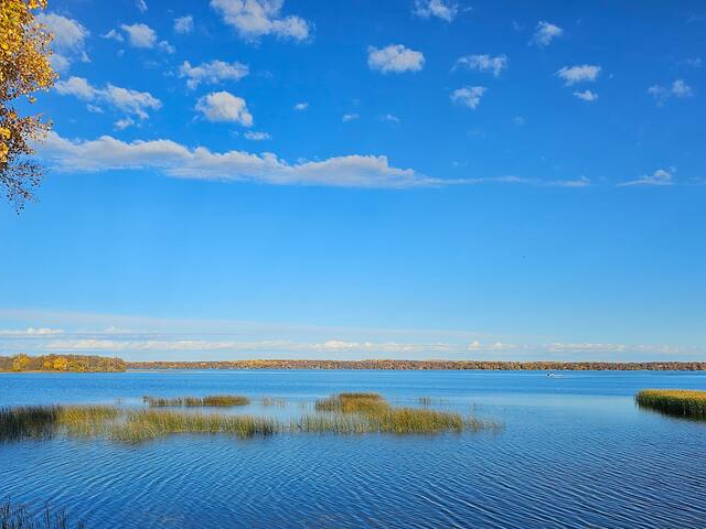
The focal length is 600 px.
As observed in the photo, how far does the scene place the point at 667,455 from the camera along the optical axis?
25.8m

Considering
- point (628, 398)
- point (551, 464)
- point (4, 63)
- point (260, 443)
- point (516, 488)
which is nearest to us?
point (4, 63)

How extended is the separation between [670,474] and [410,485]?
9.74 metres

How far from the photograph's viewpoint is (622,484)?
19981 millimetres

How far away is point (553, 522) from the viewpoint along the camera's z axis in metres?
15.5

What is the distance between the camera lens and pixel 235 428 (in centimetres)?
3172

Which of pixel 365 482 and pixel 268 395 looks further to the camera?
pixel 268 395

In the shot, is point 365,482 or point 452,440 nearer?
point 365,482

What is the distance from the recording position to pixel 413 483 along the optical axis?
66.1 ft

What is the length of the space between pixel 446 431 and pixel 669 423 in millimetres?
15822

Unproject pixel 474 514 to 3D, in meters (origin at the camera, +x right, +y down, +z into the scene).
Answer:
(3.32, 6.80, 16.41)

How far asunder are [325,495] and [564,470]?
9681 millimetres

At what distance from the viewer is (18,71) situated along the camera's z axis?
13247mm

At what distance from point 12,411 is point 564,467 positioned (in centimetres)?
2882

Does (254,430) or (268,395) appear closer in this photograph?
(254,430)

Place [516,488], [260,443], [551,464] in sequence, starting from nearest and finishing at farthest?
[516,488] → [551,464] → [260,443]

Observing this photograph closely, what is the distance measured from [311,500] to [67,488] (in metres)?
7.71

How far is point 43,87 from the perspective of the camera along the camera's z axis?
13.8 m

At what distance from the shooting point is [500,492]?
62.3ft

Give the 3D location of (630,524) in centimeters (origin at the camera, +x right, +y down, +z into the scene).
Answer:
(710, 665, 1539)

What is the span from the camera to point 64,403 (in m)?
49.5

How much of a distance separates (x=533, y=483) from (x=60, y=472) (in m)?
16.4

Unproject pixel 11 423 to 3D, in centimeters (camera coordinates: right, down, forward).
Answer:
(-1687, 788, 3000)
